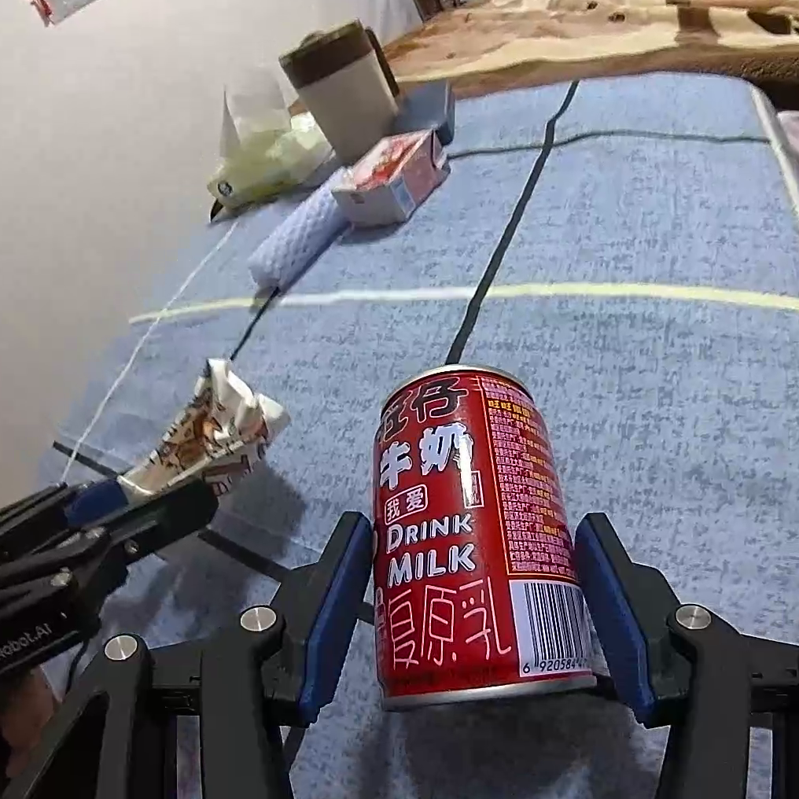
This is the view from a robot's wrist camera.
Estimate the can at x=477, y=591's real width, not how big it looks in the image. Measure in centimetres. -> 4.5 cm
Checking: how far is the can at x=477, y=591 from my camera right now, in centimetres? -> 9.3 cm
